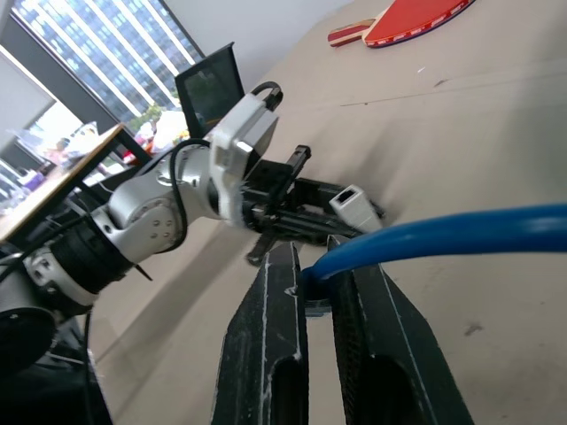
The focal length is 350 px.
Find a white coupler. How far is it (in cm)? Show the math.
Location: (352, 200)
Opposite edges: (344, 222), (370, 202)
Apparent size = sqrt((370 - 344)^2 + (222 - 202)^2) = 33 px
Actual size: about 2.2 cm
Depth = focal length * actual size / apparent size = 350 * 2.2 / 33 = 23.3 cm
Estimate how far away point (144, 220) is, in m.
0.29
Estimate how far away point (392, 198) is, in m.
0.25
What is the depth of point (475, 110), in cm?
26.5
